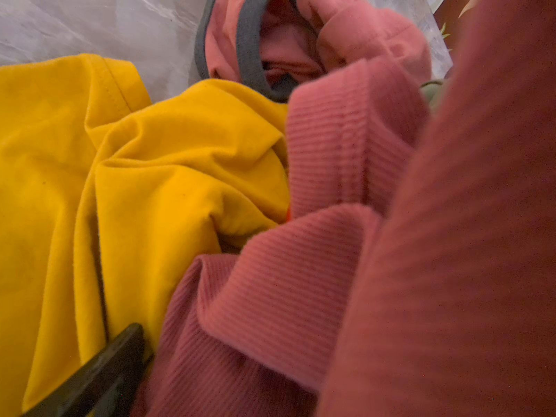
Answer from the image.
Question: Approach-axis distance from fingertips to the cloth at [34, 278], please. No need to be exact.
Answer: 0.02 metres

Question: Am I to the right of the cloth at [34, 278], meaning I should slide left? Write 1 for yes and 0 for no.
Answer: 1

